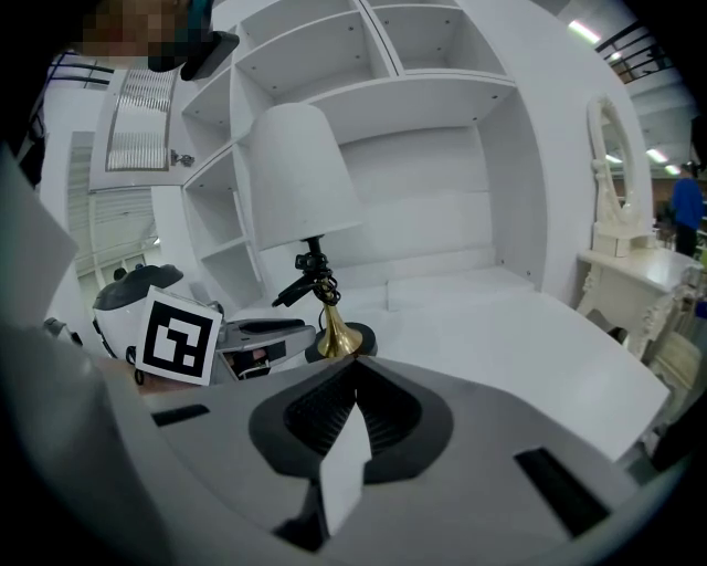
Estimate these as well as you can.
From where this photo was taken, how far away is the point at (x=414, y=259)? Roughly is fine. Roughly 54 cm from the viewpoint.
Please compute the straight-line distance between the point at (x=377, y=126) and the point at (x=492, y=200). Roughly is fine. I'd say 43 cm.
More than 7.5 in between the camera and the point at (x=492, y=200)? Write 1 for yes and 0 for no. 1
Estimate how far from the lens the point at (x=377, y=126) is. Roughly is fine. The point at (x=377, y=126) sits about 39 cm away.
